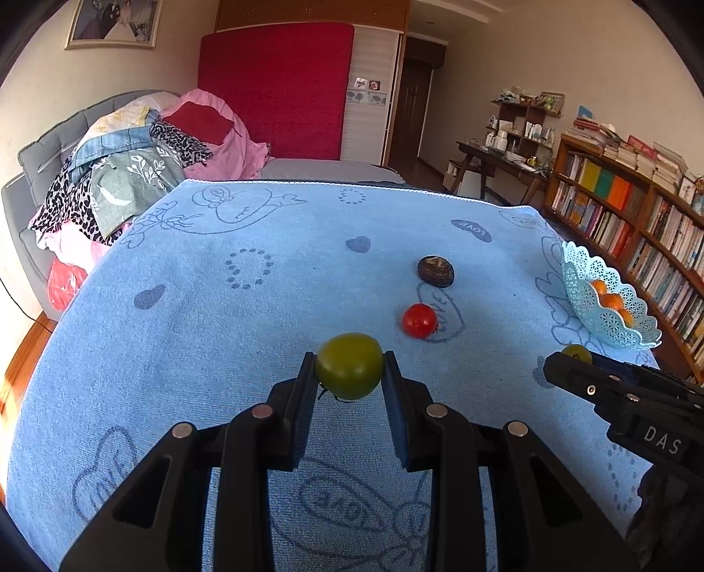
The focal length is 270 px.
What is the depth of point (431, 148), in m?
4.283
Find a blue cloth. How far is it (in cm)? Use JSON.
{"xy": [206, 306], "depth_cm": 21.2}
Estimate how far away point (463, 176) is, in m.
2.559
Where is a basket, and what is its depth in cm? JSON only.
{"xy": [577, 287], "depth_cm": 23.3}
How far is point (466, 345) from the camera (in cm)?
22.2
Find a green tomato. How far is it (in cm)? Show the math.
Pixel: (350, 360)
Edge pixels: (316, 366), (383, 366)
Size in pixels = 383 - 316 = 67 px
Physical size ≈ 2.8 cm
Distance from the camera = focal length * physical size / size in pixels = 270 * 2.8 / 67 = 11.3 cm
